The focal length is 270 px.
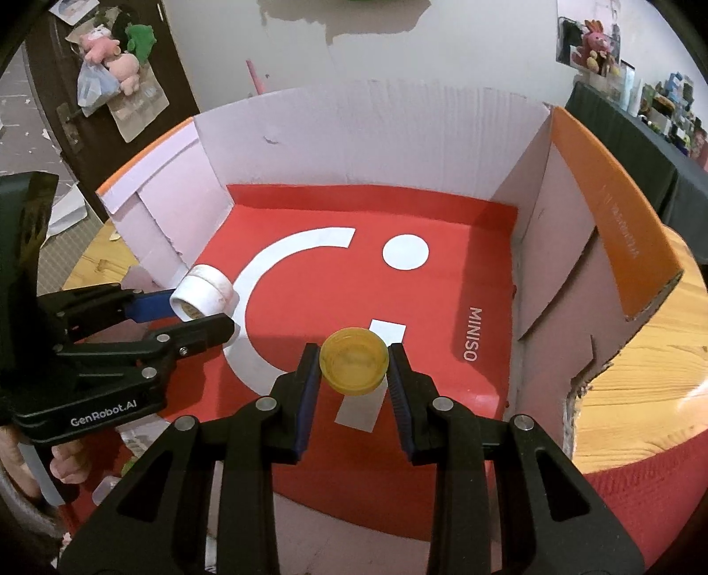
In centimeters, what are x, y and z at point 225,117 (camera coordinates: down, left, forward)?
(-13.8, 10.1, 16.6)

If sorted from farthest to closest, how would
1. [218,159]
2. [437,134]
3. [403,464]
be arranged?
[218,159] > [437,134] > [403,464]

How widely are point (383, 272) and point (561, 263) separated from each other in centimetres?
11.0

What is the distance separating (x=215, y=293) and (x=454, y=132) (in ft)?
0.60

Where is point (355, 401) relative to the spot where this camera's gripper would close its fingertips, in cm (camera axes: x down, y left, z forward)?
(2.0, 0.0, 0.6)

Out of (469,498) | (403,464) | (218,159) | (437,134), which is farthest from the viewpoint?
(218,159)

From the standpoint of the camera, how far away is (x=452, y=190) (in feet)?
0.58

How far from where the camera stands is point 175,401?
0.14 meters

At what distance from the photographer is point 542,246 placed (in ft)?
0.42

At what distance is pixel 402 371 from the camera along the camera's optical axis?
0.10 metres

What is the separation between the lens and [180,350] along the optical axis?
118mm

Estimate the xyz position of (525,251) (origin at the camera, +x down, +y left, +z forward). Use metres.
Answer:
(-0.028, -0.118, 0.160)

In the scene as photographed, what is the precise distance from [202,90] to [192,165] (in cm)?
144.8

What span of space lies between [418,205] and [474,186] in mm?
45

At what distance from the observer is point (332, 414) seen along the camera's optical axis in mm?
133

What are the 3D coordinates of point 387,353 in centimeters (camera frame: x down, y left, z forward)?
(2.7, -1.5, 12.1)

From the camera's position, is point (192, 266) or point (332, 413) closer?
point (332, 413)

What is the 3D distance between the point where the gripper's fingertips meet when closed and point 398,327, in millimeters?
40

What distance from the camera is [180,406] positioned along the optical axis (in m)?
0.14

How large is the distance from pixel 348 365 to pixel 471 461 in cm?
7.4

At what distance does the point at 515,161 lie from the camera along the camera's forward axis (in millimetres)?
137

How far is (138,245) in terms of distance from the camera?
6.50 inches

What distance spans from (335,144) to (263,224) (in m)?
0.10

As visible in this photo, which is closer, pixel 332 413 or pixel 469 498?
pixel 469 498

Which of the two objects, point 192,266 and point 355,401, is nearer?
point 355,401

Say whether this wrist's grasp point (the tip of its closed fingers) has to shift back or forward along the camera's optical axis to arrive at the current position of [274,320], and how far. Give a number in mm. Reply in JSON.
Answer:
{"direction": "forward", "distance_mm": 45}

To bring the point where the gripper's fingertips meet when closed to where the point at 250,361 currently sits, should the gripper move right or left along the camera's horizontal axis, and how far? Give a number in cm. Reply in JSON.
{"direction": "left", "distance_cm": 6.5}
